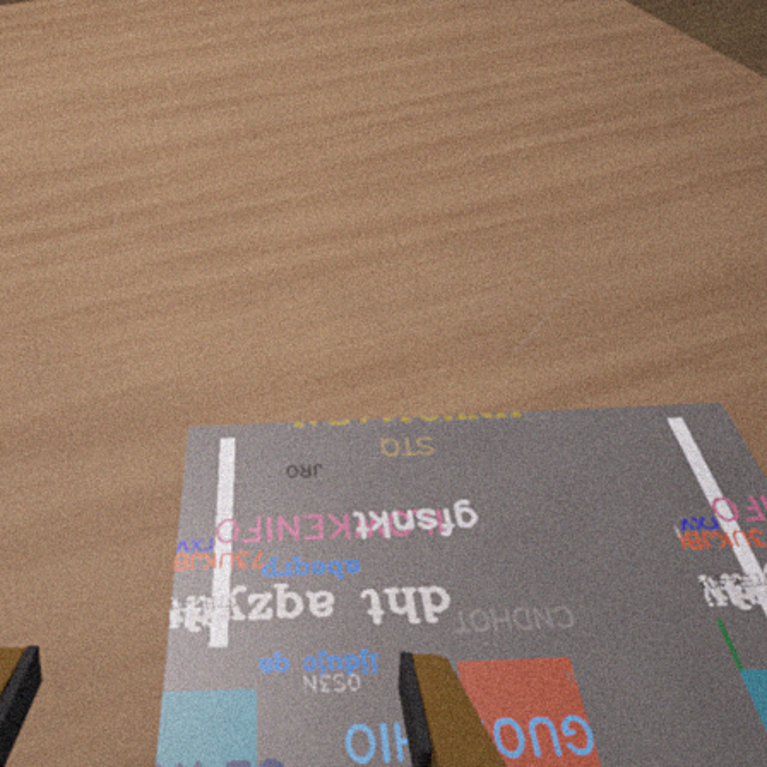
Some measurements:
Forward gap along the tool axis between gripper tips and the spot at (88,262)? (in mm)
141
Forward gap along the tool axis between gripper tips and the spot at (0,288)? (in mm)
131
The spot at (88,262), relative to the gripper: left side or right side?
left
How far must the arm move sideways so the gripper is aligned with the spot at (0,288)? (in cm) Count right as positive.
-7.8
